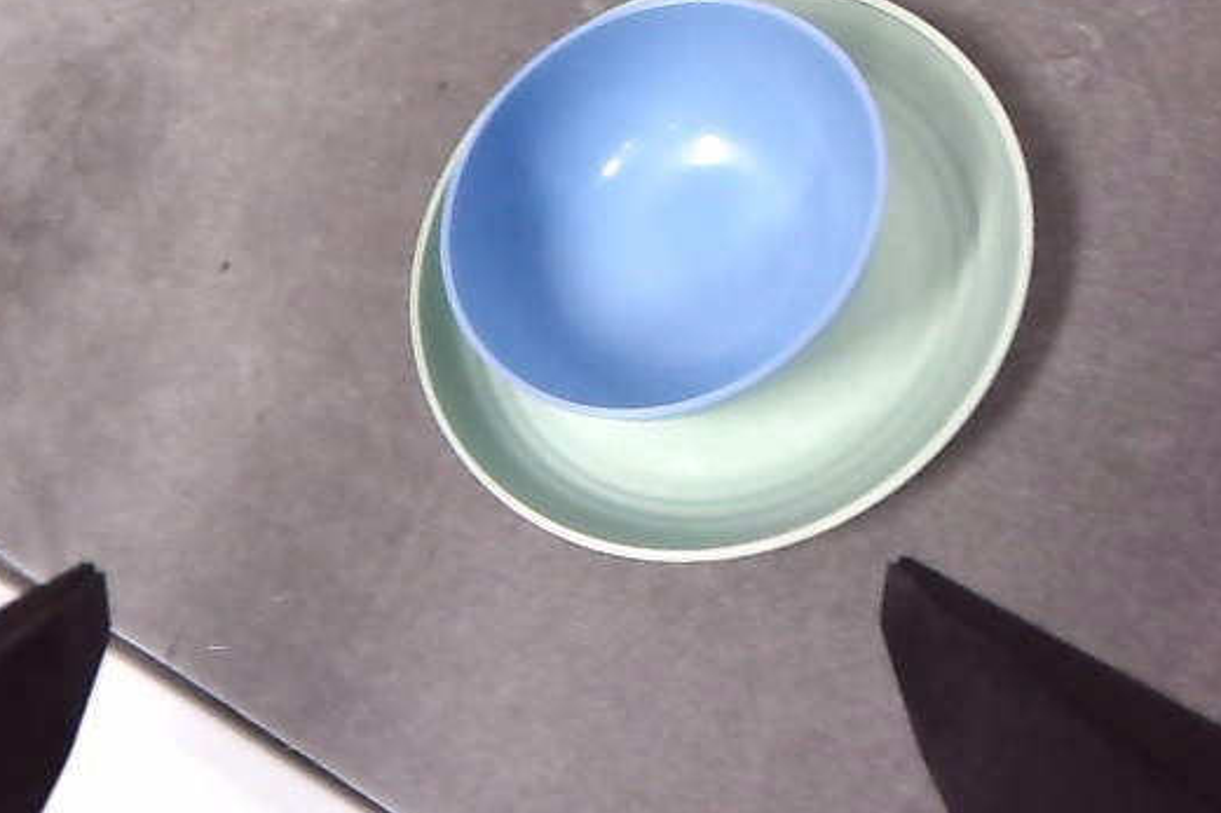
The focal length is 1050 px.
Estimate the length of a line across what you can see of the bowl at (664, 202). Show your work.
Actual size ~ 13.5 cm
Edges: (477, 347), (852, 66)
Size in the image = sqrt((852 - 477)**2 + (347 - 66)**2) = 469 px
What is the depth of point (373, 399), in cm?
40.3
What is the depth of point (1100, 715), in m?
0.085
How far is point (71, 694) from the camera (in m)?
0.114
